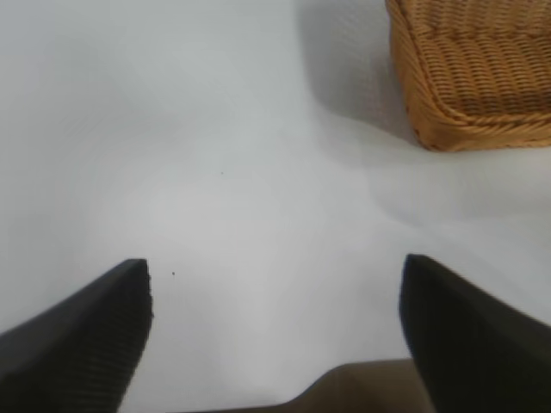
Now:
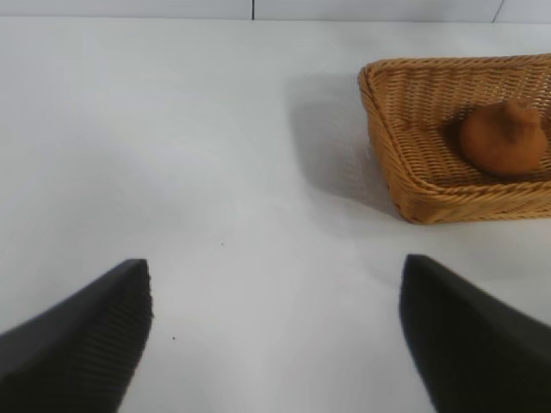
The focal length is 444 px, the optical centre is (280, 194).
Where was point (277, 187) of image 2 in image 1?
[283, 106]
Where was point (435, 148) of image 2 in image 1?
[464, 61]
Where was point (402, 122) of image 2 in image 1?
[429, 29]
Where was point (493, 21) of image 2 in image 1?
out of view
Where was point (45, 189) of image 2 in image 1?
[23, 106]
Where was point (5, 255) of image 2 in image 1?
out of view
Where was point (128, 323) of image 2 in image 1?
on the gripper
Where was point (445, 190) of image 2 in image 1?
[475, 121]
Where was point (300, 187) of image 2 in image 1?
[309, 106]
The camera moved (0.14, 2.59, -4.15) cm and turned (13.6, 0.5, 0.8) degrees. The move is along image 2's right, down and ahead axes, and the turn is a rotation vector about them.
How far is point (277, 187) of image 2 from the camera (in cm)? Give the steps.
Same point in image 1: (283, 106)
Lens distortion: small
Corrected for the turn = (283, 106) rotated by (-13.6, -0.5, -0.8) degrees = (279, 213)
Disparity in y = 213 - 187 = 26 px
Pixels from centre = 213 - 194 = 19 px
Depth = (focal length * move down - pixels from centre * move ahead) / disparity = (444 * 2.59 - 19 * (-4.15)) / 26 = (1149.96 - (-78.85)) / 26 = 1228.81 / 26 = 47.3 cm
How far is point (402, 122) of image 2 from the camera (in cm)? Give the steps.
Same point in image 1: (429, 29)
Lens distortion: small
Corrected for the turn = (429, 29) rotated by (-13.6, -0.5, -0.8) degrees = (415, 140)
Disparity in y = 140 - 122 = 18 px
Pixels from centre = 140 - 194 = -54 px
Depth = (focal length * move down - pixels from centre * move ahead) / disparity = (444 * 2.59 - (-54) * (-4.15)) / 18 = (1149.96 - 224.1) / 18 = 925.86 / 18 = 51.4 cm
